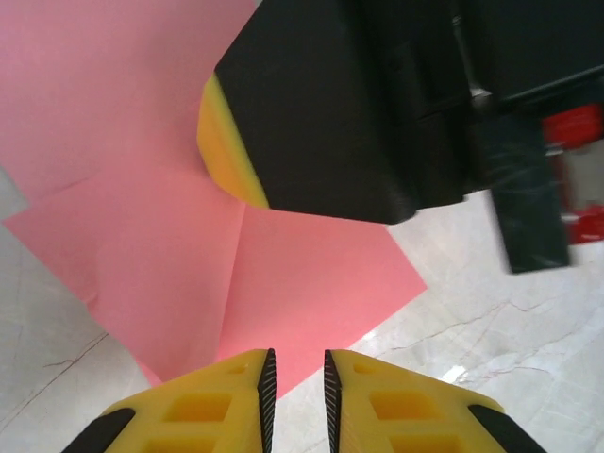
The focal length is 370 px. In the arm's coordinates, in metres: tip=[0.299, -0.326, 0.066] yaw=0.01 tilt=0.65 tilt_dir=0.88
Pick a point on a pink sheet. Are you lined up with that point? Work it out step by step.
Pink sheet: at (195, 277)
Where the gripper would land if it went straight down: (244, 329)
Error right in the image ≈ -0.017 m
Error up in the image ≈ 0.019 m
Image right, in the arm's axes = (cos(yaw), sin(yaw)) = (cos(0.01), sin(0.01)) = (1.000, 0.010)
Image up, in the arm's axes = (-sin(yaw), cos(yaw)) = (-0.010, 1.000)
Move = error right · image right + error up · image up = -0.017 · (1.000, 0.010) + 0.019 · (-0.010, 1.000) = (-0.017, 0.019) m
Target = tip + move = (0.299, -0.326) + (-0.017, 0.019) = (0.282, -0.307) m
Distance to move = √((-0.017)² + 0.019²) = 0.025 m
Lined up (within 0.02 m)? 0.025 ≥ 0.02, so no
